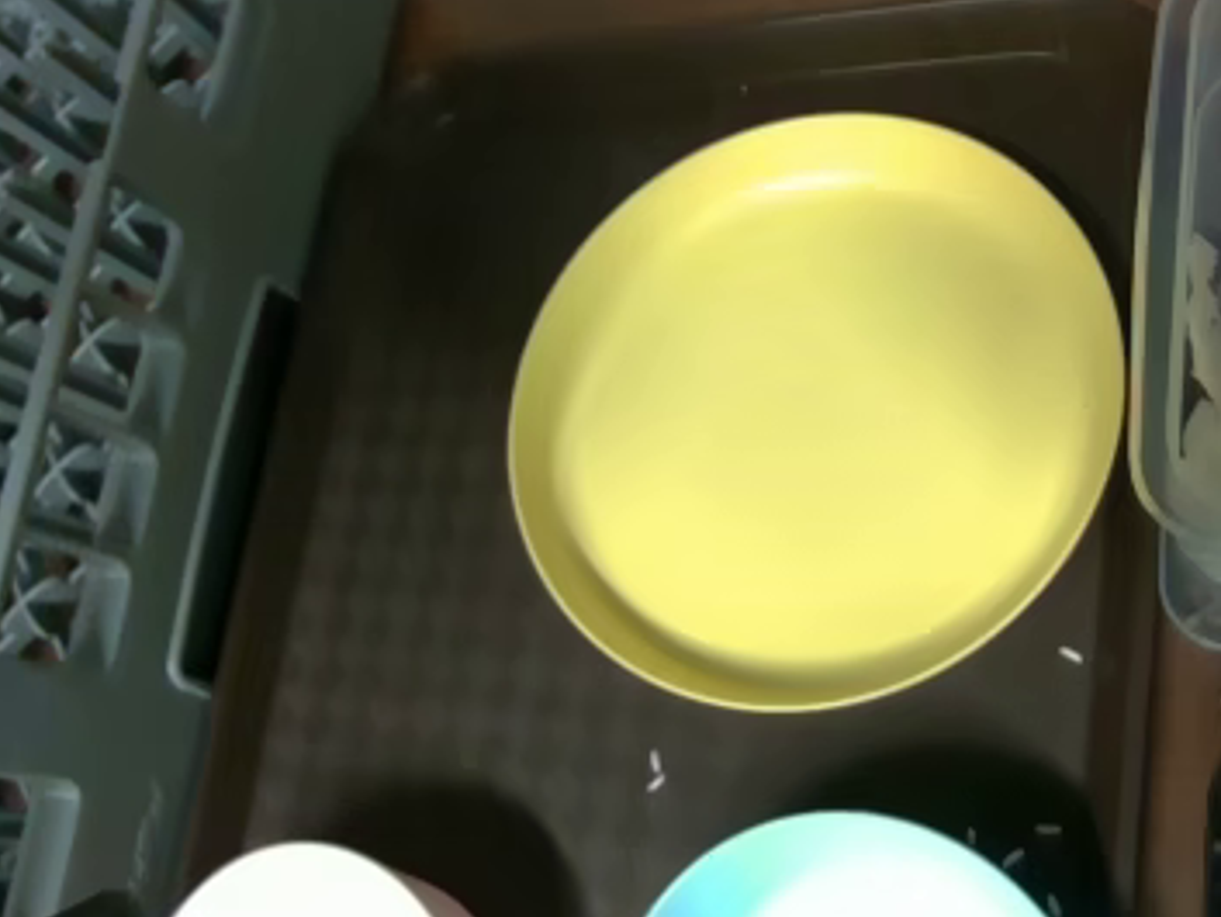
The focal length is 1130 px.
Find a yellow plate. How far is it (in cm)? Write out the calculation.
Location: (821, 413)
Endpoints: (591, 636), (1039, 188)
Size in pixels = sqrt((1039 - 591)^2 + (636 - 188)^2) = 634 px
Real size: about 18.7 cm
Depth = focal length * real size / size in pixels = 1130 * 18.7 / 634 = 33.3 cm
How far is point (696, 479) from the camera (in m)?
0.355
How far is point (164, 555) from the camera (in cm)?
37.0
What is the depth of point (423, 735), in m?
0.369
